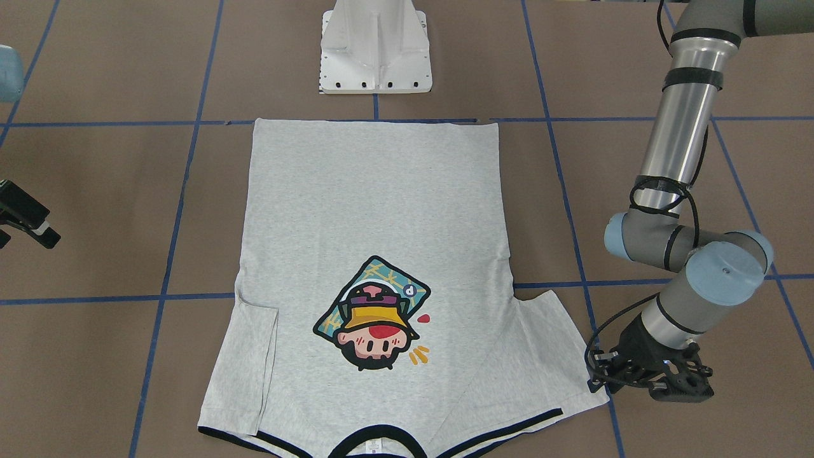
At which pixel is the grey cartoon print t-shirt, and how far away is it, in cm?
(376, 310), 81.3 cm
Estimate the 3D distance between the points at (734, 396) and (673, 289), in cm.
36.4
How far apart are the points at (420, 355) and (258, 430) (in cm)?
29.4
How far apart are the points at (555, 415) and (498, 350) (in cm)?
14.1
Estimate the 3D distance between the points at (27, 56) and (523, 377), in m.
1.309
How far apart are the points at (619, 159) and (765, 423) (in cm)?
56.1
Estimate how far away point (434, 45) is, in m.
1.096
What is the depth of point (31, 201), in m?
0.534
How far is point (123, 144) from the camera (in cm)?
94.6
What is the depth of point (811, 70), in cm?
113.0
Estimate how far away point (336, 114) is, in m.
1.007
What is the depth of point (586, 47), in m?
1.130
